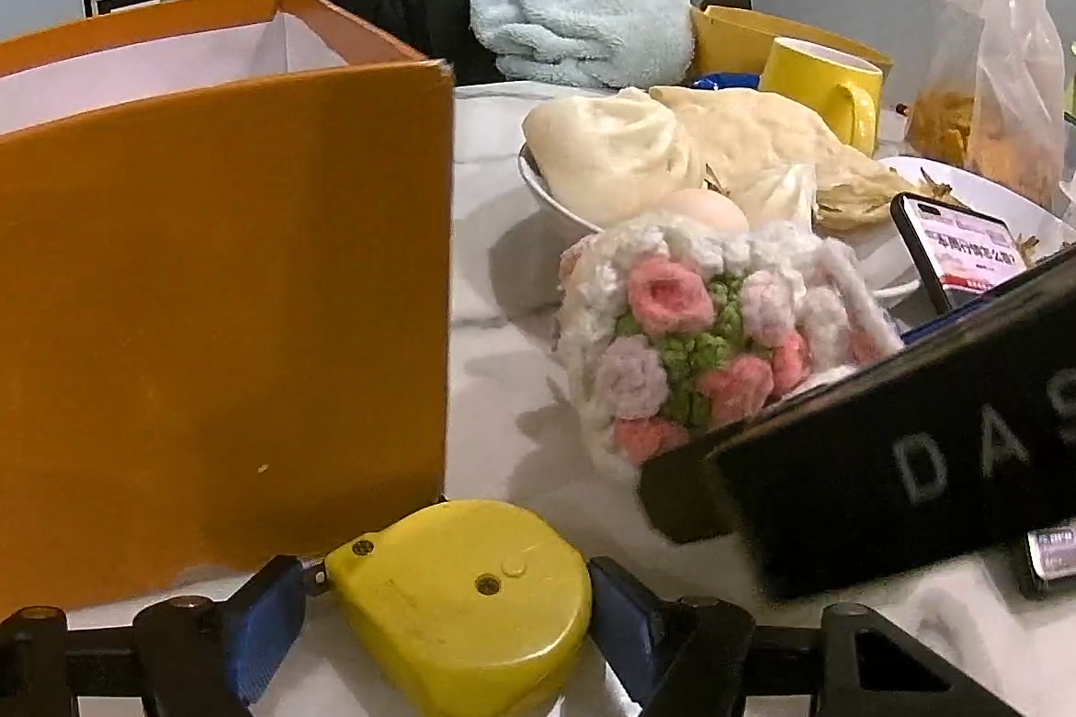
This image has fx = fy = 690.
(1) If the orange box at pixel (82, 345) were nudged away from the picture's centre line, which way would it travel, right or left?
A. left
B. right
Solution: A. left
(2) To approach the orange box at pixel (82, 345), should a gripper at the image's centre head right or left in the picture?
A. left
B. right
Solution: A. left
